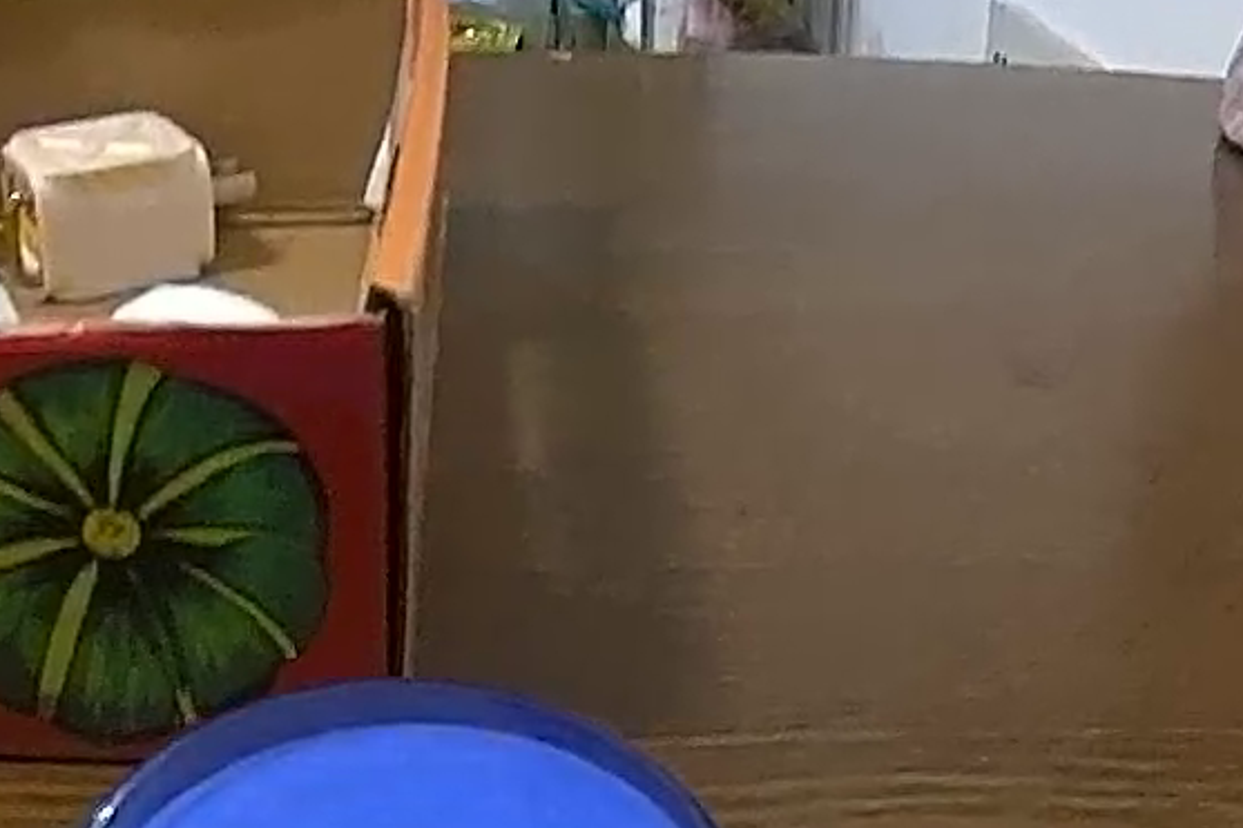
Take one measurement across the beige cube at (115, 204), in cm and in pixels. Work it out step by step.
Real size ≈ 4.8 cm
Edge pixels: (10, 222), (212, 188)
Apparent size = sqrt((212 - 10)^2 + (222 - 188)^2) = 205 px
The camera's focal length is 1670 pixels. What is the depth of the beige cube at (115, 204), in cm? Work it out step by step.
Depth = focal length * real size / apparent size = 1670 * 4.8 / 205 = 39.1 cm
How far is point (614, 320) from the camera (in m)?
0.374
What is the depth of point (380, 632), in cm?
22.3
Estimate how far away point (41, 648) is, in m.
0.225
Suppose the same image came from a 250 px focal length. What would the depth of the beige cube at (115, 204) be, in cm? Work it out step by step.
Depth = focal length * real size / apparent size = 250 * 4.8 / 205 = 5.9 cm
